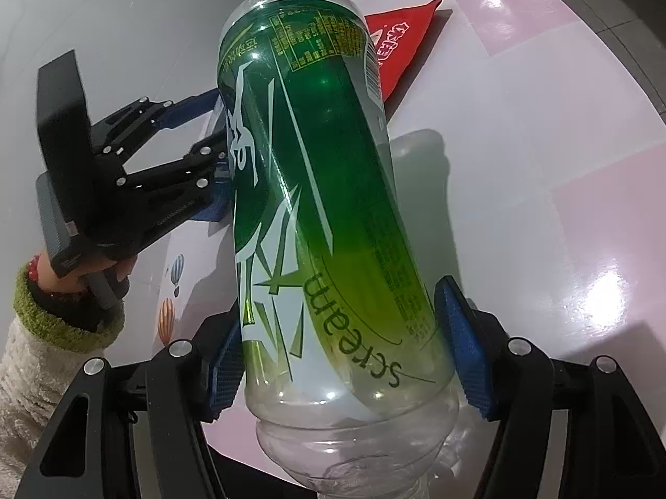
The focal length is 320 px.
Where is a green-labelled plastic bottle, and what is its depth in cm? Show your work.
Location: (315, 184)
Opposite edges: (236, 271), (412, 256)
Size in the image = sqrt((412 - 236)^2 + (271 - 256)^2) = 177 px
True size ≈ 5.4 cm
Distance from the camera = focal length * true size / size in the image = 320 * 5.4 / 177 = 9.8 cm
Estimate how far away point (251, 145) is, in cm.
9.8
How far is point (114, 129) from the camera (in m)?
0.20
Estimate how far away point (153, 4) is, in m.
0.56
